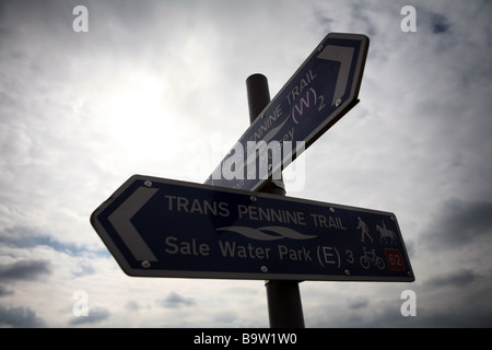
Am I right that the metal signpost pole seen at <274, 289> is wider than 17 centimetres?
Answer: Nope.
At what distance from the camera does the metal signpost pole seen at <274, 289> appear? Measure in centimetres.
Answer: 93.7 centimetres.
